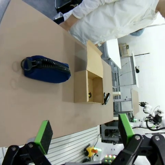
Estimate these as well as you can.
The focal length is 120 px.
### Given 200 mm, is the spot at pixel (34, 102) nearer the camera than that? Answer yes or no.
no

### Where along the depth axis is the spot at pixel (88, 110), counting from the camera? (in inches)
About 32.9 in.

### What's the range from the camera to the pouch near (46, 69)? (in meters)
Estimated at 0.447 m.

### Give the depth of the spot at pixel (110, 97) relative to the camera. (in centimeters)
Maybe 123.7 cm.

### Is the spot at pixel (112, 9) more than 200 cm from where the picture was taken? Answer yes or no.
no

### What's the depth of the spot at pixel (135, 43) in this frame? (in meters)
The camera is 4.382 m from the spot at pixel (135, 43).

